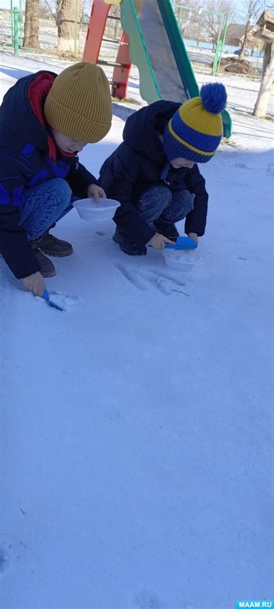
The mustard knit beanie seen at (80, 103) is approximately 0.7 feet in width.
The estimate for the length of the white plastic container seen at (96, 209) is 0.4 feet.
The depth of the dark blue winter jacket seen at (147, 173) is 6.8 feet.
In reality, the dark blue winter jacket seen at (147, 173) is 1.3 feet wide.
